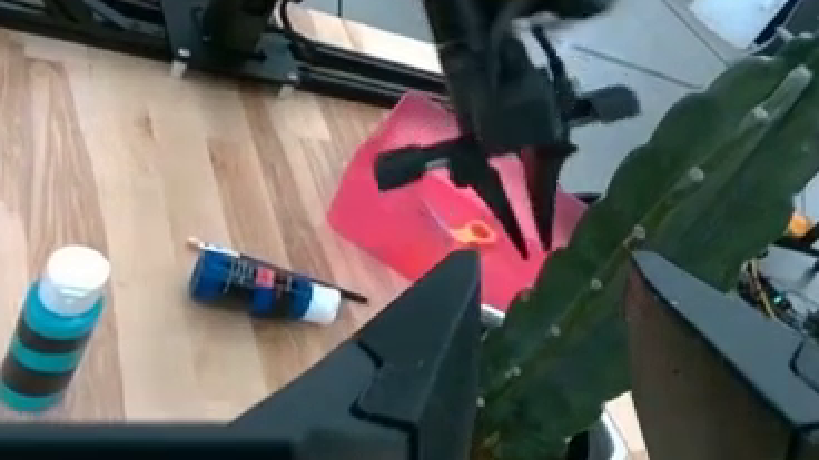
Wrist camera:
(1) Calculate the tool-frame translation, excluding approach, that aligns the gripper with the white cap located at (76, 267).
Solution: 20.8 centimeters to the left; 11.7 centimeters down.
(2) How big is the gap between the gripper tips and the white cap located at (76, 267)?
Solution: 31.7 centimeters.
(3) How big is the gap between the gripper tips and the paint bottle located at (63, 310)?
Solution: 32.3 centimeters.
